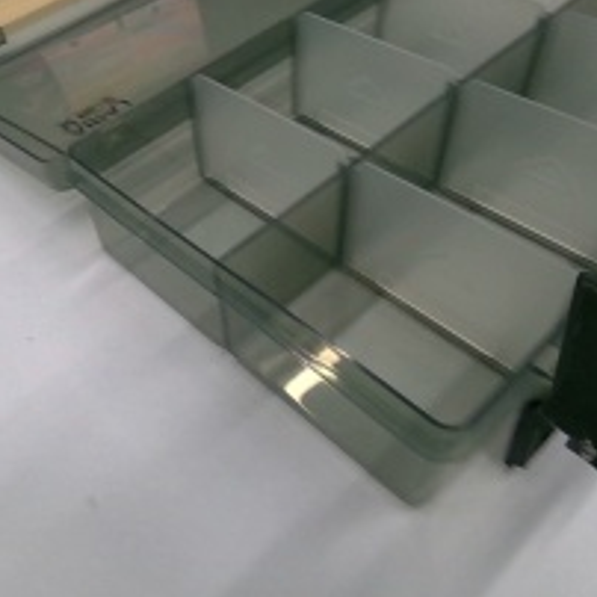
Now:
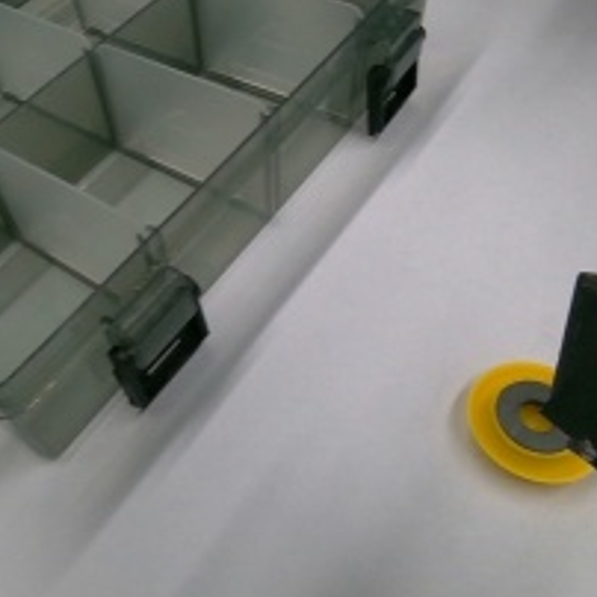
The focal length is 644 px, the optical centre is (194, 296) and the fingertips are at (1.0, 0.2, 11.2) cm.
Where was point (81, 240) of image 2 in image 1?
[427, 276]
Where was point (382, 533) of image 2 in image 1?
out of view
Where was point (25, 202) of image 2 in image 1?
[384, 231]
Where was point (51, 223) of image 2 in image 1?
[405, 254]
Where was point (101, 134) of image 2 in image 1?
[424, 173]
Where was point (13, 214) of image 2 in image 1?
[354, 242]
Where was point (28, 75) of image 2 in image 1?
[347, 102]
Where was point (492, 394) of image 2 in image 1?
out of view
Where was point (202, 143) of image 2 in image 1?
[566, 195]
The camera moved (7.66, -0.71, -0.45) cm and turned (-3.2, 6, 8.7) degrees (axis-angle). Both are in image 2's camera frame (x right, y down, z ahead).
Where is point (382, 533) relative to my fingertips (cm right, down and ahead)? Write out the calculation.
Same point in image 1: out of view, so can't triangulate
Estimated depth ≈ 14.1 cm
Right of the camera = (x - centre x) * depth / focal length = (382 - 194) * 14.1 / 644 = 4.1 cm
Down from the camera = (y - centre y) * depth / focal length = (533 - 296) * 14.1 / 644 = 5.2 cm
Offset = (right, down, depth) - fingertips = (4.1, 5.2, 14.1) - (1.0, 0.2, 11.2) = (3.1, 5.0, 2.9) cm
Would closing now pinch that exact spot? no
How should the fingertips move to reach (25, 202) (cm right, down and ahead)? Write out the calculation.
Same point in image 1: (384, 231)
Lens distortion: small
With the camera's turn undone = (384, 231) rotated by (3.2, -6, -8.7) degrees = (300, 174)
Shift in x = 300 - 25 = 275 px
Pixels from centre = 300 - 194 = 106 px
Depth = (focal length * move right - pixels from centre * move ahead) / shift = (644 * 7.66 - 106 * (-0.45)) / 275 = (4933.04 - (-47.7)) / 275 = 4980.74 / 275 = 18.1 cm
Right of the camera = (x - centre x) * depth / focal length = (25 - 194) * 18.1 / 644 = -4.7 cm
Down from the camera = (y - centre y) * depth / focal length = (202 - 296) * 18.1 / 644 = -2.6 cm
Offset = (right, down, depth) - fingertips = (-4.7, -2.6, 18.1) - (1.0, 0.2, 11.2) = (-5.7, -2.8, 6.9) cm
Would closing now pinch that exact spot? no
